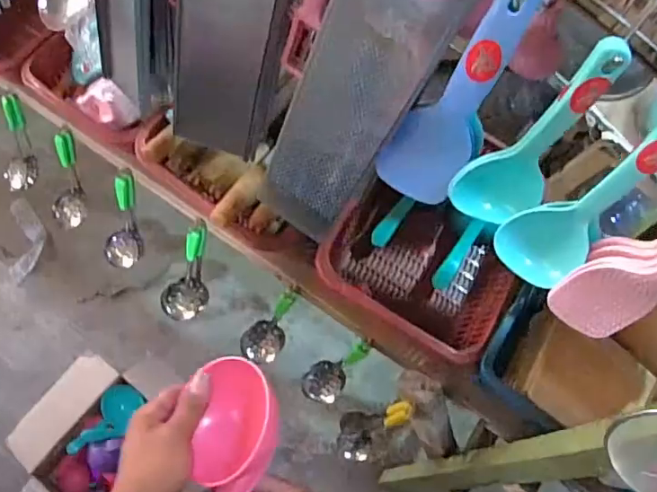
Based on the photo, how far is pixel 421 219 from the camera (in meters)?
0.79

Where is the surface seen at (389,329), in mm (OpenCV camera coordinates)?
(81, 109, 719)

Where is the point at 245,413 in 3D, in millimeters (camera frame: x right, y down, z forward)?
(-61, 125, 399)

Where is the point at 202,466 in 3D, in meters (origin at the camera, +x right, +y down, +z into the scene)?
(-0.093, 0.165, 0.385)

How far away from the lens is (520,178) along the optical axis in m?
0.37

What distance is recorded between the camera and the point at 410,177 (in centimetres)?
43.5

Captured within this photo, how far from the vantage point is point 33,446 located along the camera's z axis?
3.252 ft

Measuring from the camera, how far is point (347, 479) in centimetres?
128.5

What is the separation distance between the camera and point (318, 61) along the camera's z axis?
37.1cm

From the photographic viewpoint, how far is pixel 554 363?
0.66m

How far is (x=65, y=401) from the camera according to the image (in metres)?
1.03

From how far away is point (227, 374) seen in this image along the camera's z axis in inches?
15.87
